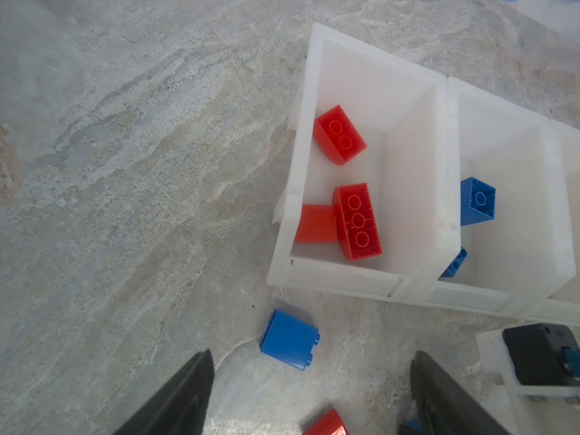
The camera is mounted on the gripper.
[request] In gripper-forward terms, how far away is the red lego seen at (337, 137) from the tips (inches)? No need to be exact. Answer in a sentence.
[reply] The approach-axis offset between the TCP and the red lego seen at (337, 137) is 7 in.
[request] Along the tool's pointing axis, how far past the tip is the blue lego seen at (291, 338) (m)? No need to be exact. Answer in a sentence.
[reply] Along the tool axis, the blue lego seen at (291, 338) sits beyond the tool tip by 0.07 m.
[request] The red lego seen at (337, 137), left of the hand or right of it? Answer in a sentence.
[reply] The side of the gripper that the red lego seen at (337, 137) is on is the right.
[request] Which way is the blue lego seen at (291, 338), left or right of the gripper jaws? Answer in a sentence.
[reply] To line up with the blue lego seen at (291, 338), the gripper must shift left.
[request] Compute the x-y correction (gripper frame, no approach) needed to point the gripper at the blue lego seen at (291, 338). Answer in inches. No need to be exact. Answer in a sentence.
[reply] To line the gripper up with the blue lego seen at (291, 338) in its own frame, it should move 1 in left and 3 in down.
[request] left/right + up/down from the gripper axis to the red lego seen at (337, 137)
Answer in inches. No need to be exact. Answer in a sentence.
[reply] The in-plane displacement from the gripper axis to the red lego seen at (337, 137) amounts to 1 in right and 2 in up.
